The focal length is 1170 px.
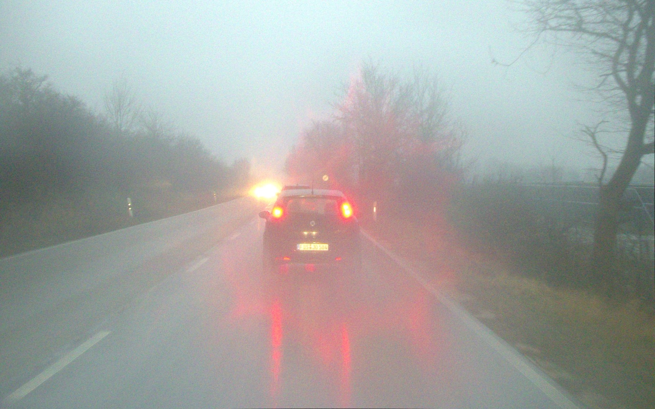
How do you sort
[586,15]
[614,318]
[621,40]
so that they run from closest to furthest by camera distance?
[614,318]
[586,15]
[621,40]

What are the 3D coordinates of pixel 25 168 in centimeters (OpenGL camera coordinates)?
(-1121, 117, -4371)

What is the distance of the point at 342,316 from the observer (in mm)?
18573

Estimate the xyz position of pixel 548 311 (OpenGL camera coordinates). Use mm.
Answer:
(2608, -1293, -13664)

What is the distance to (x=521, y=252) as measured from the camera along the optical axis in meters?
33.6

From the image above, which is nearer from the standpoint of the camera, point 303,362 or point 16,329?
point 16,329

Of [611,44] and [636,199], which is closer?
[611,44]

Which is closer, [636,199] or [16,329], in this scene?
[16,329]

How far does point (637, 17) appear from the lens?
28.5m

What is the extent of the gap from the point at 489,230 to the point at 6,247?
15.6 m

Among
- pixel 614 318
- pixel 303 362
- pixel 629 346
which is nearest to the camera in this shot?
pixel 629 346

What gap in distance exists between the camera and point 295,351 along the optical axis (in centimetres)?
1860

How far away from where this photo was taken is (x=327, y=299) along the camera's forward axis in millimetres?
18554

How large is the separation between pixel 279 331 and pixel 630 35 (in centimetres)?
1136

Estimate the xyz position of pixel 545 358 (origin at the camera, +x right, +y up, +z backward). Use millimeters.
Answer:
(1948, -1388, -10331)

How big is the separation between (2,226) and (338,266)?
1858cm

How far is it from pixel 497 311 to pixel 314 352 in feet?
16.8

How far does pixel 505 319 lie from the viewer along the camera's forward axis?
44.5ft

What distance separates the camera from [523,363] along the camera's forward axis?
10305 mm

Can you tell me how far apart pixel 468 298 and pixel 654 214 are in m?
11.2

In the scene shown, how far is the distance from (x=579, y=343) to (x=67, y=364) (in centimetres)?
482

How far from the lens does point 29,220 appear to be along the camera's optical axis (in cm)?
3710

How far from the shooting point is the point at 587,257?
2785cm
